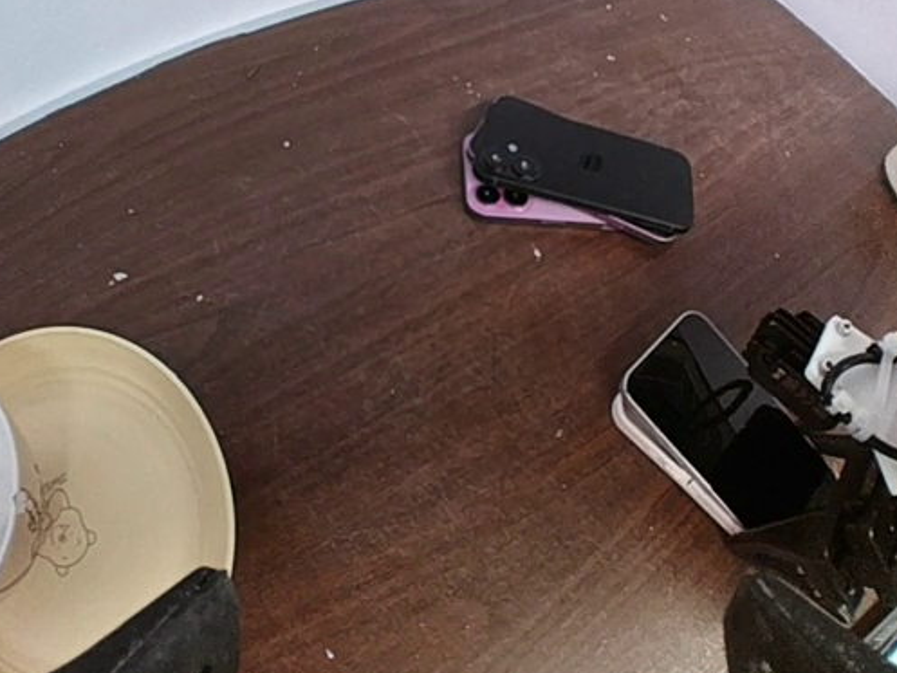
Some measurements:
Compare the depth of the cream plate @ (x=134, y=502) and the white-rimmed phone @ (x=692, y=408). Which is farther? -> the white-rimmed phone
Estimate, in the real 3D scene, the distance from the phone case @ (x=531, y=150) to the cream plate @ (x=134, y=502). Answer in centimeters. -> roughly 30.6 centimeters
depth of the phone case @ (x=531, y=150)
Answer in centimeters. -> roughly 37.8 centimeters
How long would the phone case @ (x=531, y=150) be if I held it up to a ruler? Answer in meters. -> roughly 0.147 meters
